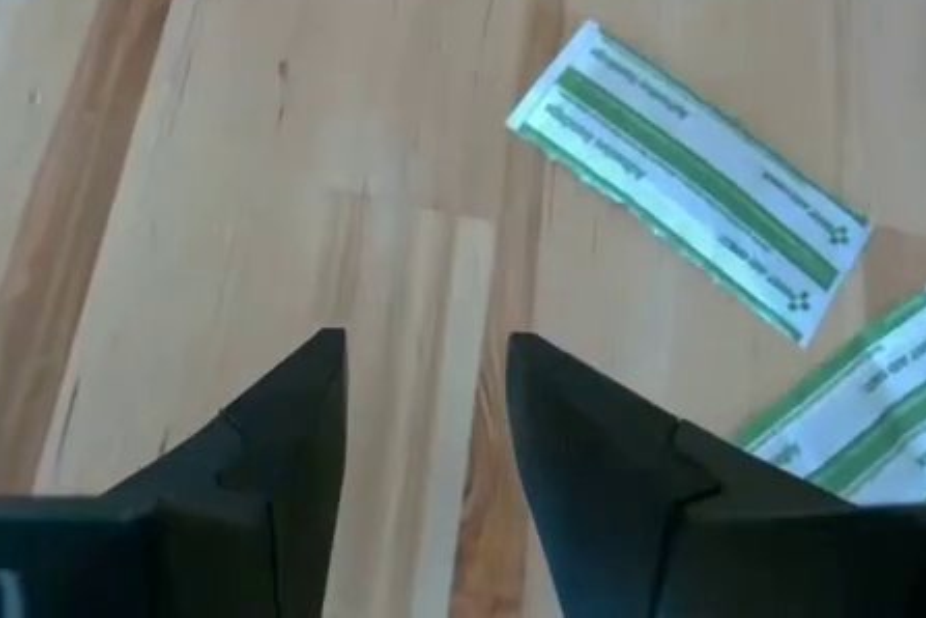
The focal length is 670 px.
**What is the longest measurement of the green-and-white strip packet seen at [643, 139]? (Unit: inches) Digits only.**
4

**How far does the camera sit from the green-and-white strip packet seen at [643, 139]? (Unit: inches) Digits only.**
7

